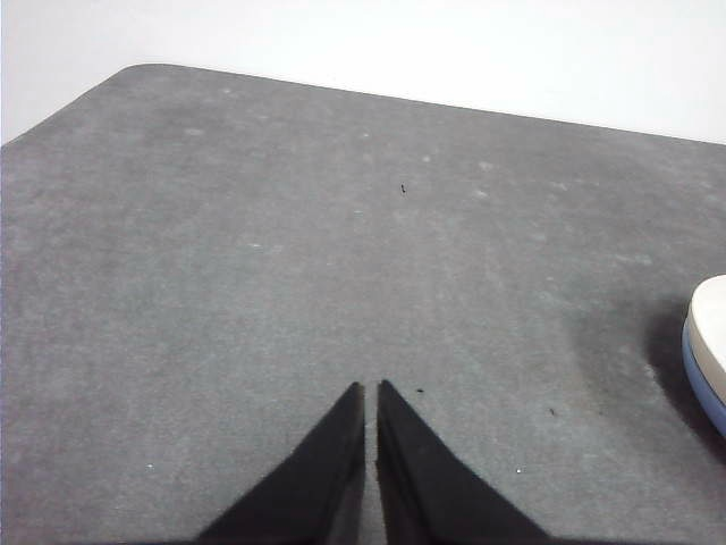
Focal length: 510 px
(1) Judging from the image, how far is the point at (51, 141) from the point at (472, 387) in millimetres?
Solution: 419 millimetres
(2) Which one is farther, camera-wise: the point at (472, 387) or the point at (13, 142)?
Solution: the point at (13, 142)
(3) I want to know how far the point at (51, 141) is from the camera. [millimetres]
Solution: 457 millimetres
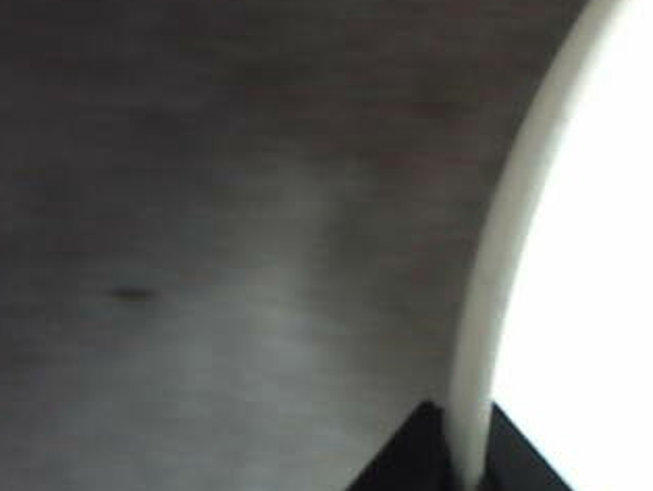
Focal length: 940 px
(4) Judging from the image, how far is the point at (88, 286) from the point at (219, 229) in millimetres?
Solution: 20 millimetres
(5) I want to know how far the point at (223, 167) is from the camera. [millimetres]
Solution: 146 millimetres
